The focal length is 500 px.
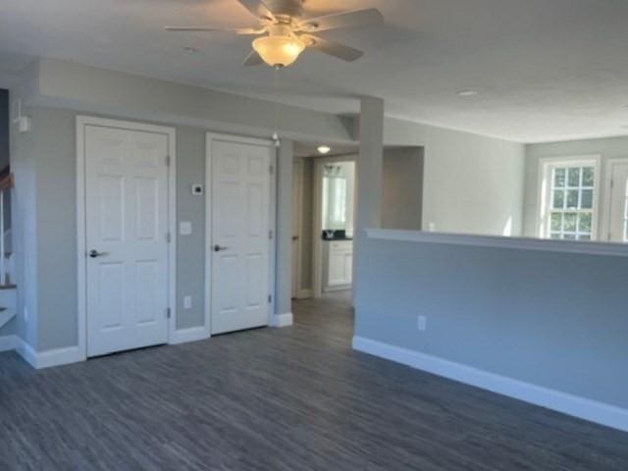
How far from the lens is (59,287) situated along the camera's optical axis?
418cm

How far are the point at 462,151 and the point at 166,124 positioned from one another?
4219 millimetres

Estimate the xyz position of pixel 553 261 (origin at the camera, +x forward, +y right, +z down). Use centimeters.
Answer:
(348, 168, 18)

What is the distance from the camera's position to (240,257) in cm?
538

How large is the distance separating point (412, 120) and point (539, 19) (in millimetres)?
3402

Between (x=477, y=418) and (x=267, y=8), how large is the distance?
2.81 m

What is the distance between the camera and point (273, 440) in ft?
9.70

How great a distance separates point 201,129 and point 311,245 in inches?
123

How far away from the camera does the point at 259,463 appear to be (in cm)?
268

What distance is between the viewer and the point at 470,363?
3967 mm

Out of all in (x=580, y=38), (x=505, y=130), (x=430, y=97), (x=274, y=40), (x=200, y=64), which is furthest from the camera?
(x=505, y=130)

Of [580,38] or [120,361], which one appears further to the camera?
[120,361]

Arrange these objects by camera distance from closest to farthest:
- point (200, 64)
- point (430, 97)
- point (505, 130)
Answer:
point (200, 64), point (430, 97), point (505, 130)

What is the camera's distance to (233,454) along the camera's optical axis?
278cm

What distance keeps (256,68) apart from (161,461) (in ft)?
9.20

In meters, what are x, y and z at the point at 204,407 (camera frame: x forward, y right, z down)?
(3.40, -0.75, 1.18)

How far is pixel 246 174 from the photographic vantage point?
536 cm

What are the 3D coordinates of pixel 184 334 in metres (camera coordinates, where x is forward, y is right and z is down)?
(4.97, -1.29, 0.99)

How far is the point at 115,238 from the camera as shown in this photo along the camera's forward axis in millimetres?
4449

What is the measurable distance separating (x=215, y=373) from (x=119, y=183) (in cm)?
189

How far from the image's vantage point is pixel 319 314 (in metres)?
6.43

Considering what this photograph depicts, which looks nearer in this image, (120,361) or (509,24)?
(509,24)
